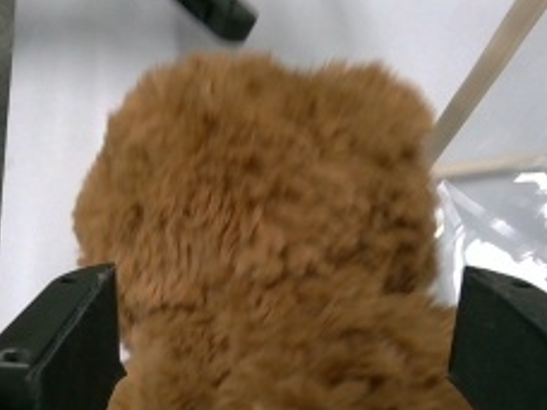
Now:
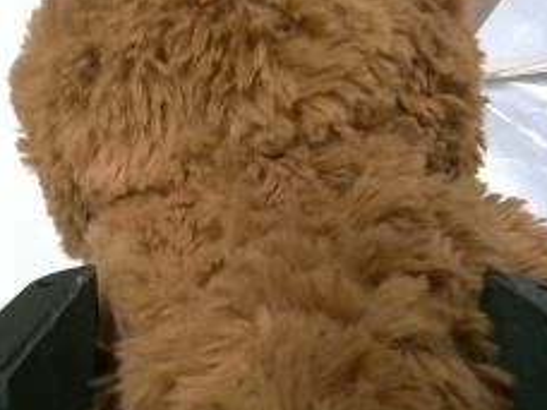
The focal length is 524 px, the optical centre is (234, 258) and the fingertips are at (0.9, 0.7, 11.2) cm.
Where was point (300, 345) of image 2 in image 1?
out of view
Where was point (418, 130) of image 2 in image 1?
[376, 260]
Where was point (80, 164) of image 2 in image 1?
[126, 283]
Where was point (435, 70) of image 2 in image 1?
[391, 212]
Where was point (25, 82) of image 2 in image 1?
[86, 218]
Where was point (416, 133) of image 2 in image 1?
[374, 262]
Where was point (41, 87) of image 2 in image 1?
[99, 225]
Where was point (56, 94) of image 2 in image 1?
[110, 232]
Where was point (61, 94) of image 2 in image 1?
[113, 233]
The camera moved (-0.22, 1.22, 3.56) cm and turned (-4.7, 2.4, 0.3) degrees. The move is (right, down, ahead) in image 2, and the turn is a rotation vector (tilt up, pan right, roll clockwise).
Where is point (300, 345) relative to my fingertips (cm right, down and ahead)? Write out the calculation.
In image 1: out of view, so can't triangulate
Estimated depth ≈ 7.8 cm
Right of the camera = (x - centre x) × depth / focal length = (300 - 234) × 7.8 / 524 = 1.0 cm
Down from the camera = (y - centre y) × depth / focal length = (345 - 258) × 7.8 / 524 = 1.3 cm
From the fingertips = (right, down, depth) - fingertips = (1.0, 1.3, 7.8) - (0.9, 0.7, 11.2) = (0.1, 0.6, -3.4) cm
Would the fingertips close on that exact spot? maybe
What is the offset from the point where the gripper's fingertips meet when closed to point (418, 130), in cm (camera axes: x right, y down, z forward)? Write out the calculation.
In image 1: (376, 260)
Lens distortion: small
Without the rotation = (376, 260) rotated by (4.7, -2.4, -0.3) degrees = (353, 216)
Parallax in y = 216 - 130 = 86 px
Pixels from centre = 216 - 258 = -42 px
Depth = (focal length × move down - pixels from centre × move ahead) / parallax = (524 × 1.22 - (-42) × 3.56) / 86 = (639.28 - (-149.52)) / 86 = 788.8 / 86 = 9.2 cm
Right of the camera = (x - centre x) × depth / focal length = (418 - 234) × 9.2 / 524 = 3.2 cm
Down from the camera = (y - centre y) × depth / focal length = (130 - 258) × 9.2 / 524 = -2.2 cm
From the fingertips = (right, down, depth) - fingertips = (3.2, -2.2, 9.2) - (0.9, 0.7, 11.2) = (2.3, -2.9, -2.0) cm
Would the fingertips close on that exact spot? no
